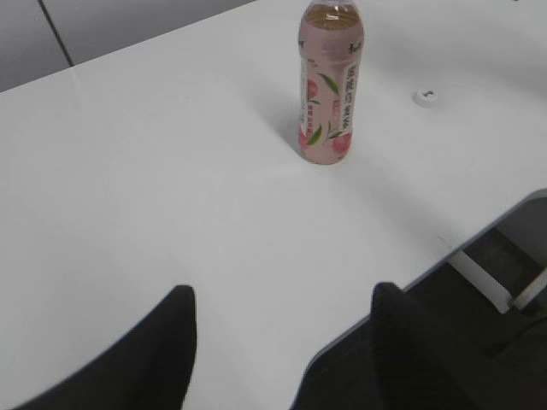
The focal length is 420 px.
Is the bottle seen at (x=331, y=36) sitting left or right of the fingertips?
That's right.
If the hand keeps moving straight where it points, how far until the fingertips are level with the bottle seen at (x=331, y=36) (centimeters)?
Approximately 30.7 cm.
